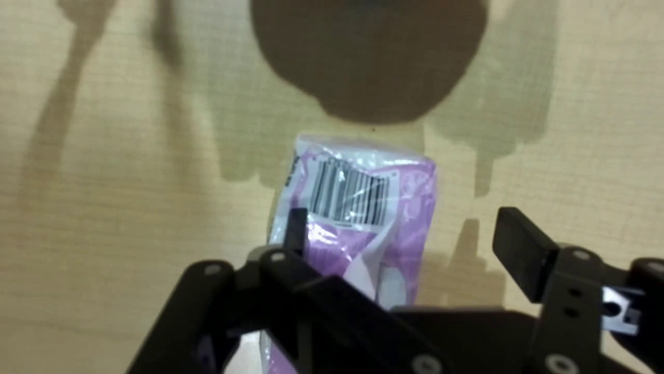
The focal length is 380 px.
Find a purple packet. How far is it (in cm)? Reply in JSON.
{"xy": [360, 182], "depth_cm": 15.2}
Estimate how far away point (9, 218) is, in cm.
15.4
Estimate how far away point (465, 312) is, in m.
0.096
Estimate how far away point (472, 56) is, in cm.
16.8
